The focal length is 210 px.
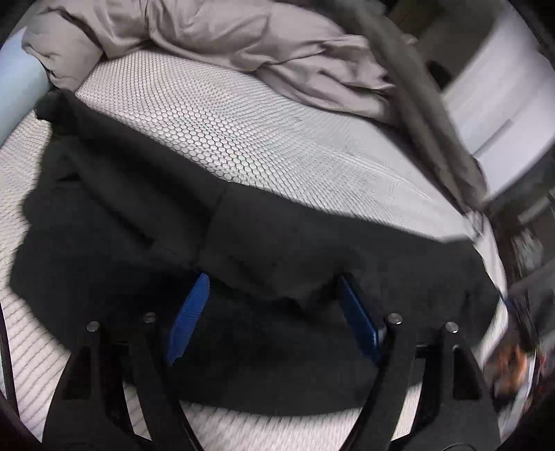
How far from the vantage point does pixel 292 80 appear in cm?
42.8

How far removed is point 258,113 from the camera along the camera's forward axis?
14.60 inches

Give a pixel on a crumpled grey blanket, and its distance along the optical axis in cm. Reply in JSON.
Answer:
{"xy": [260, 49], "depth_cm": 37.3}

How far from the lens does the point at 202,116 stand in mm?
300

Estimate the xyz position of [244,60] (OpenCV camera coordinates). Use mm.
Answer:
(-65, -388, 397)

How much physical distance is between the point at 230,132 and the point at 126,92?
0.216m

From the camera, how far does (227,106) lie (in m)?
0.340

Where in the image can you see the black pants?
(278, 243)

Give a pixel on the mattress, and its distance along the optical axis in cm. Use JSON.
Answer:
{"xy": [278, 139], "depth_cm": 35.5}

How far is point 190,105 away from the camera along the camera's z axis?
301mm

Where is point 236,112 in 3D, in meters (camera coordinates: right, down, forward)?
(-0.064, -0.199, 0.342)

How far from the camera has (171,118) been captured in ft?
0.886

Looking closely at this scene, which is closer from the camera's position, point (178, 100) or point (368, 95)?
point (178, 100)

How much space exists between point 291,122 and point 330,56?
0.228 m

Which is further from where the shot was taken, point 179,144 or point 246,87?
point 246,87

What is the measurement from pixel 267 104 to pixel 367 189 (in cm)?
27.3

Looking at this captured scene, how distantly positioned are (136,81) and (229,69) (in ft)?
0.759

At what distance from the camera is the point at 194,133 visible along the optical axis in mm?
276

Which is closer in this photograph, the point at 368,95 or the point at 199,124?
the point at 199,124

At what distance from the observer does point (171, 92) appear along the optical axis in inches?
11.77

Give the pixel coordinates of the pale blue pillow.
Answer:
[17, 83]
